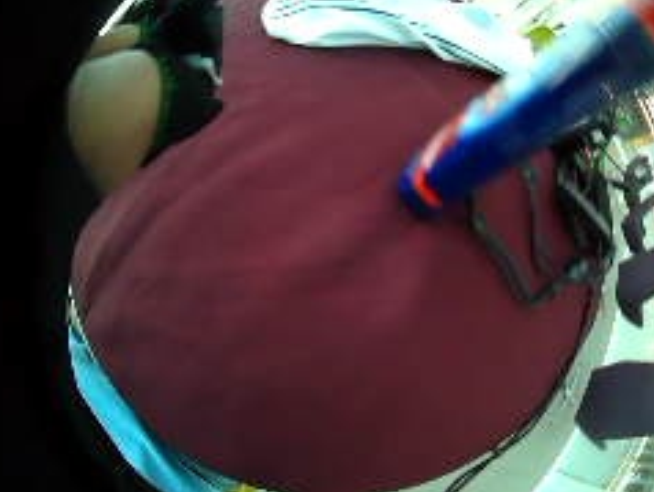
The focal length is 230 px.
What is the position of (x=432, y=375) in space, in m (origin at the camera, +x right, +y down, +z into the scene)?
(0.067, 0.092, 0.127)

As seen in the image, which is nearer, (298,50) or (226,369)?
(226,369)

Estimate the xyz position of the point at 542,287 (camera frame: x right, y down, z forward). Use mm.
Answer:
(210, 46, 149)

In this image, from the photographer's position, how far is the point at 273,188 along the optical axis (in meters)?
0.140

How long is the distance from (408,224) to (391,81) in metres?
0.139

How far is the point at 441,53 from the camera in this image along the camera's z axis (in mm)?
174

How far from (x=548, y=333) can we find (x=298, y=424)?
0.814 feet

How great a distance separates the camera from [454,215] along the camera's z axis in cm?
14.9

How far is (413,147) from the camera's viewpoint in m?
0.153

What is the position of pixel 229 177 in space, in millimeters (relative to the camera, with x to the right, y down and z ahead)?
(-66, -43, 136)

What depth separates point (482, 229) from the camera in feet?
0.473

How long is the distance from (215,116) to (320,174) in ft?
0.321

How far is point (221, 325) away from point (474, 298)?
0.569 feet

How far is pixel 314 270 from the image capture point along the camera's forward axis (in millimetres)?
135

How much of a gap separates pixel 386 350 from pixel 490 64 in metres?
0.352

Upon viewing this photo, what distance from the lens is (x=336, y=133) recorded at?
15.0 centimetres

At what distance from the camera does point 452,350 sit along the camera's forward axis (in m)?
0.132

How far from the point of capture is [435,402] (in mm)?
124

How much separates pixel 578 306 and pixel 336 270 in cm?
30.5
